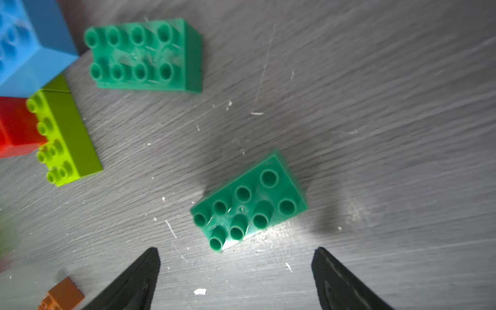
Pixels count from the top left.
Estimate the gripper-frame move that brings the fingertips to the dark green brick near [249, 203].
0.2 in right / 0.9 in up / 0.5 in forward
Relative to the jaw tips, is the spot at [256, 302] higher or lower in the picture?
lower
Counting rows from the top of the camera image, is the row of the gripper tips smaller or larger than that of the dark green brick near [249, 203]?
larger
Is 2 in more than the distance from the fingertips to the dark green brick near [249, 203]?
yes
